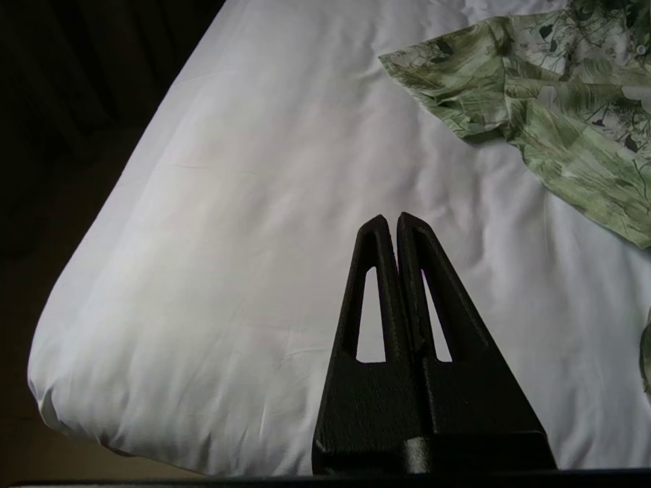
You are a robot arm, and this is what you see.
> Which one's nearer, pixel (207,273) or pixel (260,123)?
pixel (207,273)
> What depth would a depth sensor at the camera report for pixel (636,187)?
about 369 mm
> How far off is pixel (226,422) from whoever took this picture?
about 264 mm
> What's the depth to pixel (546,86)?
about 471 mm
